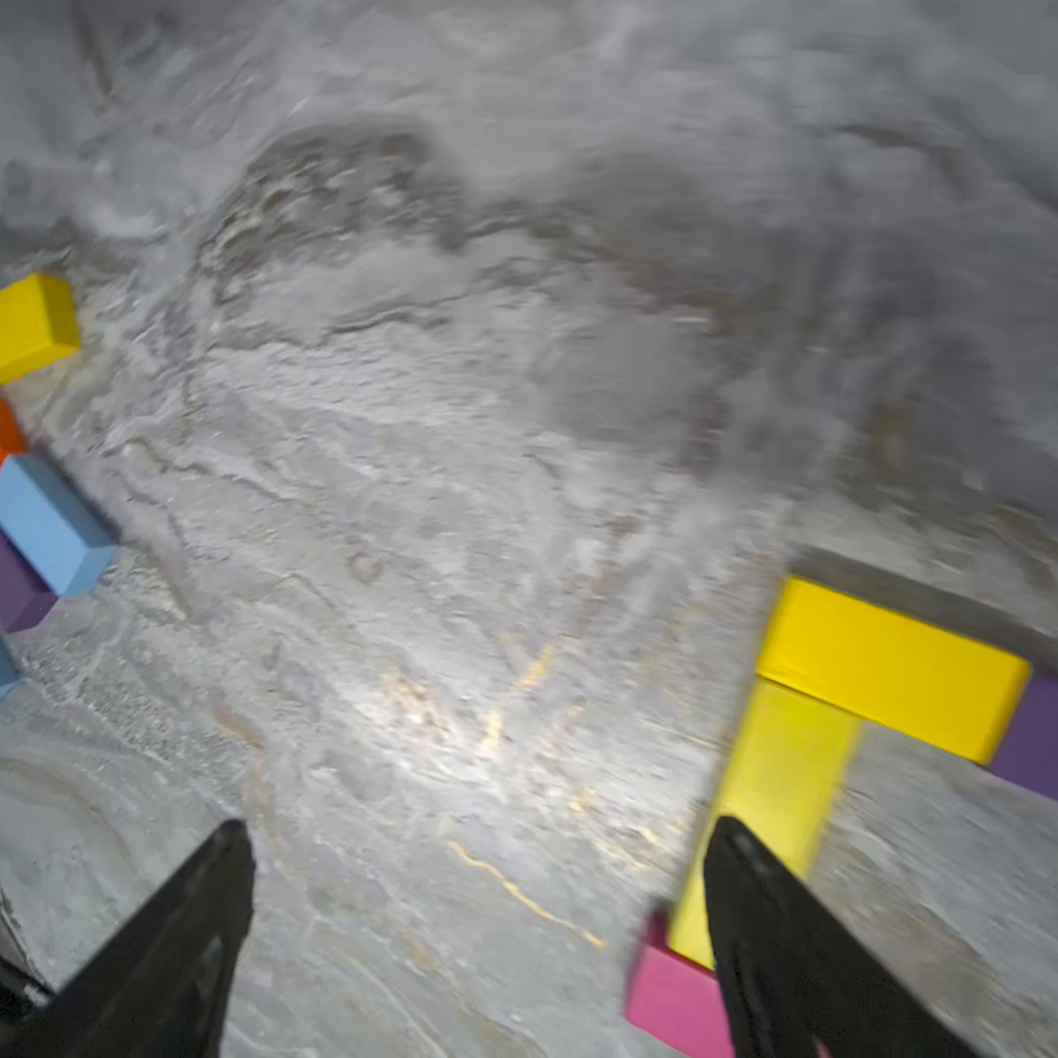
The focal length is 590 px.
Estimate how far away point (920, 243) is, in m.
0.18
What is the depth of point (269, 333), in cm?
23.9
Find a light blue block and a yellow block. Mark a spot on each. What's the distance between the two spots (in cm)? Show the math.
Light blue block: pixel (36, 509), depth ≈ 26.0 cm
Yellow block: pixel (12, 332), depth ≈ 26.0 cm
Gap across the image ≈ 7.3 cm
Depth gap = 26.0 − 26.0 = 0.0 cm
Total distance = √(gap across the image² + depth gap²) = √(7.3² + 0.0²) = 7.3 cm
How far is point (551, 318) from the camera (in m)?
0.21
